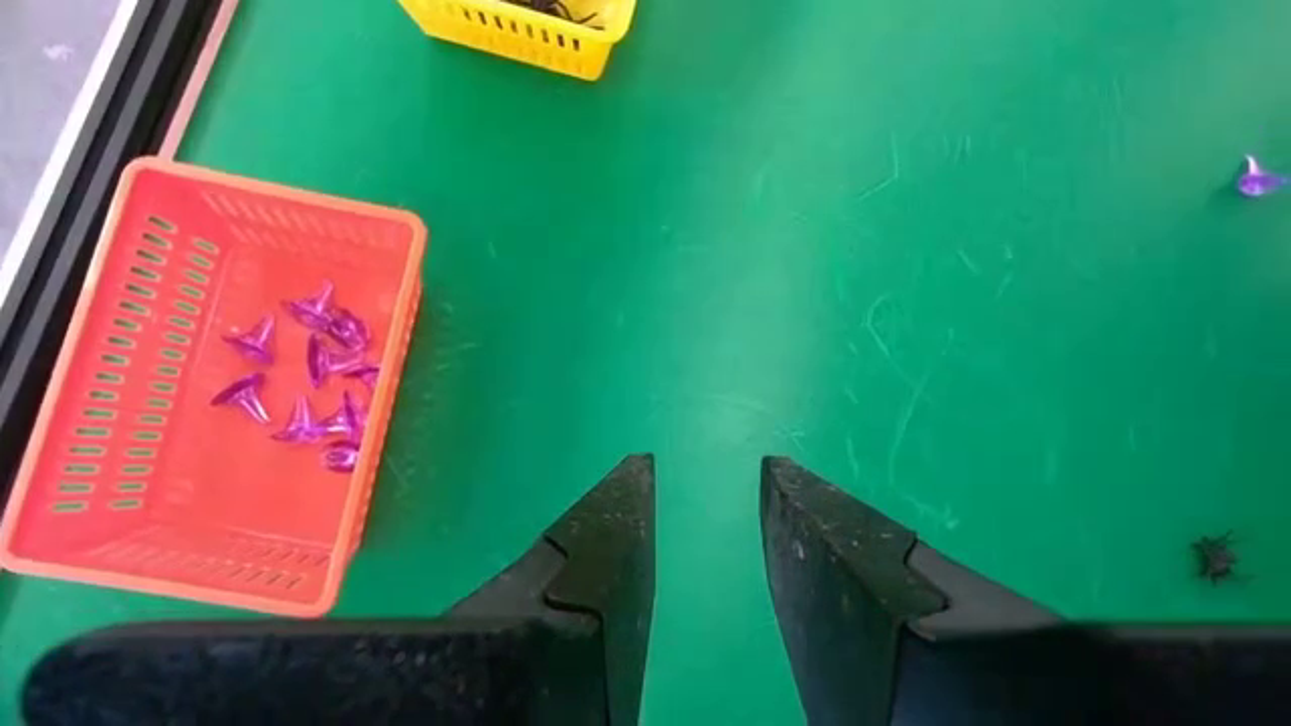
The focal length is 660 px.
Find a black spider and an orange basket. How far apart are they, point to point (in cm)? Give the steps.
Black spider: at (1215, 555), depth ~ 32.8 cm
Orange basket: at (120, 464), depth ~ 25.8 cm
Gap across the image ~ 50.1 cm
Depth gap = 32.8 - 25.8 = 7.0 cm
Distance = sqrt(gap across the image**2 + depth gap**2) = sqrt(50.1**2 + 7.0**2) = 50.6 cm
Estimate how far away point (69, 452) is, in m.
0.237
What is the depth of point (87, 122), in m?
0.288
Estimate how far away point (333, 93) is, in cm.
31.4
